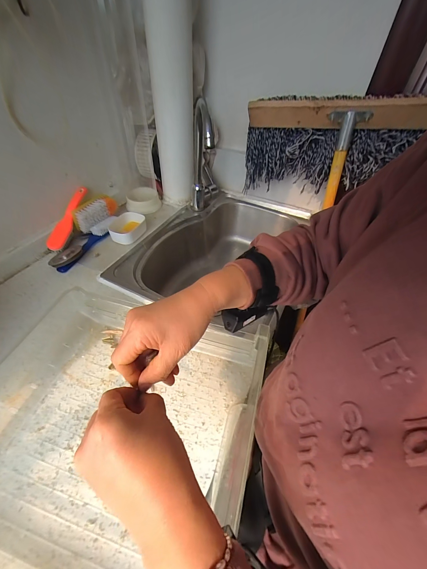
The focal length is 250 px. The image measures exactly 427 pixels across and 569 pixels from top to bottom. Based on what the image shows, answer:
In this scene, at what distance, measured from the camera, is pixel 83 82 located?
0.55m

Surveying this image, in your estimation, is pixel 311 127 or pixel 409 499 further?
pixel 311 127

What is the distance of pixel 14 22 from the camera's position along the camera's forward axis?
423 mm

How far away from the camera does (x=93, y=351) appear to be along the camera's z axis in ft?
1.53

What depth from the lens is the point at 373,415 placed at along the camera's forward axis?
0.18 meters

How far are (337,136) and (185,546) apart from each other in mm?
769

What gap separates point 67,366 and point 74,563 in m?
0.26

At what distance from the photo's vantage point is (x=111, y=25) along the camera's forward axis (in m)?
0.51

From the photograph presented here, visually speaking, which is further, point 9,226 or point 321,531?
point 9,226

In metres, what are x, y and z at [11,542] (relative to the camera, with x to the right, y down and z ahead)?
(-0.240, 0.307, 0.296)

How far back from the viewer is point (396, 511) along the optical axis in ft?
0.45

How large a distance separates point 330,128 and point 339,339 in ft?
2.03

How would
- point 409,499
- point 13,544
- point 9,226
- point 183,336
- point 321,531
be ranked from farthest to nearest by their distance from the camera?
point 9,226, point 13,544, point 183,336, point 321,531, point 409,499

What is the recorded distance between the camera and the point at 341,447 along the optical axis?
185 mm

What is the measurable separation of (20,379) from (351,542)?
49.7 centimetres

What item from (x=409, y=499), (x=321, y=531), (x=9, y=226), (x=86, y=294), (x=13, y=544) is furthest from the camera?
(x=9, y=226)

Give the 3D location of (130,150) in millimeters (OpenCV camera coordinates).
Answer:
(-252, -406, 757)

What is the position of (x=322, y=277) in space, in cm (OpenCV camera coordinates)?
(14.7, -0.9, 33.5)

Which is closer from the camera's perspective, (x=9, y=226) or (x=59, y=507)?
(x=59, y=507)

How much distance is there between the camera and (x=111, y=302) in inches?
17.82

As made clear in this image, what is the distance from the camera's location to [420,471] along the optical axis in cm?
13.6

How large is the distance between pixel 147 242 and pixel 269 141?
429 millimetres

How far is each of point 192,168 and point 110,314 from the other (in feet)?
1.62
